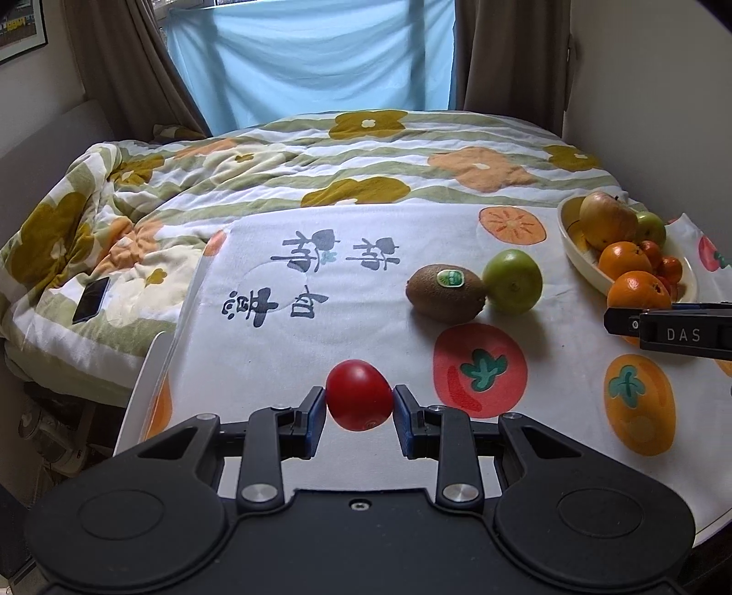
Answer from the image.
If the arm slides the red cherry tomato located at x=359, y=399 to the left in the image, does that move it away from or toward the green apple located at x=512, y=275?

away from

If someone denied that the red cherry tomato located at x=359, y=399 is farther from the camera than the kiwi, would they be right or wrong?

right

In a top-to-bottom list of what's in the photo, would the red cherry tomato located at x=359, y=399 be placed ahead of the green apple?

no

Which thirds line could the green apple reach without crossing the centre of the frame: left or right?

right

